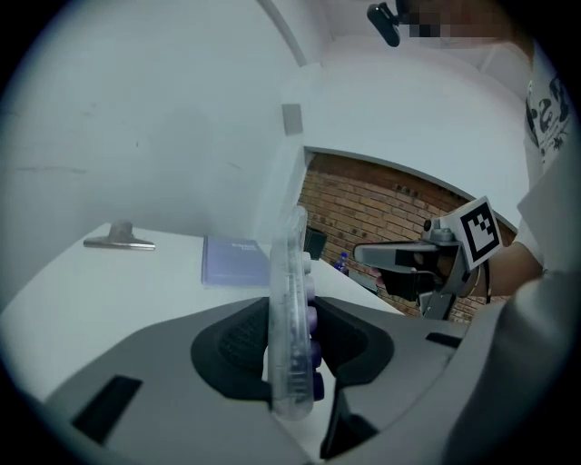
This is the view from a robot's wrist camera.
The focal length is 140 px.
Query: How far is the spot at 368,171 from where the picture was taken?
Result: The depth is 100 centimeters.
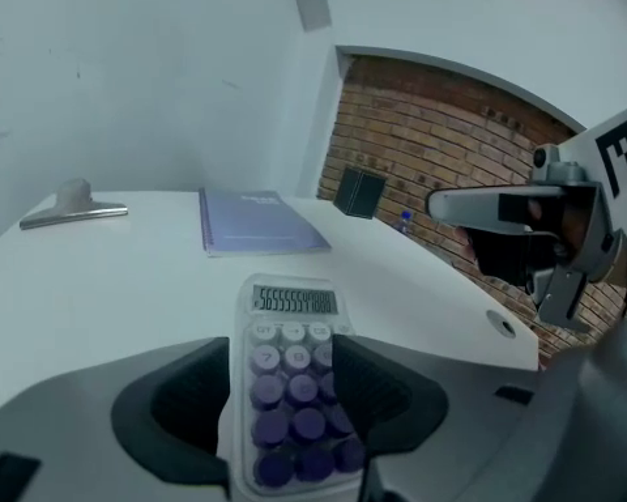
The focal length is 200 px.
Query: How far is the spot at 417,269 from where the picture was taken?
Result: The depth is 38 centimeters.
